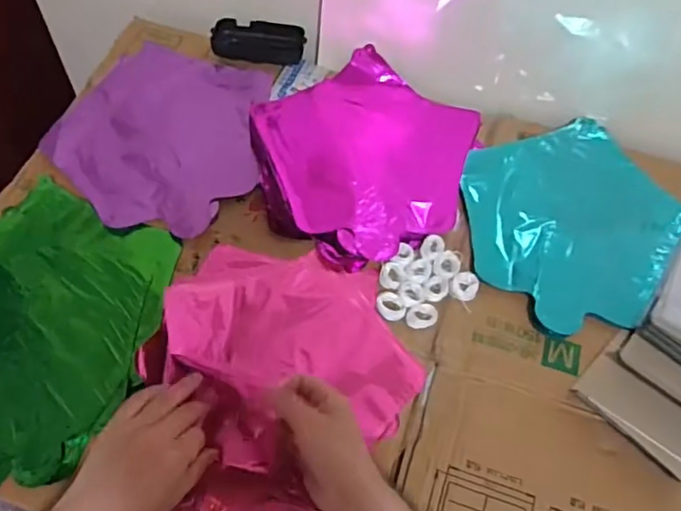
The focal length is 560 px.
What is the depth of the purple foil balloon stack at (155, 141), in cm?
61.7
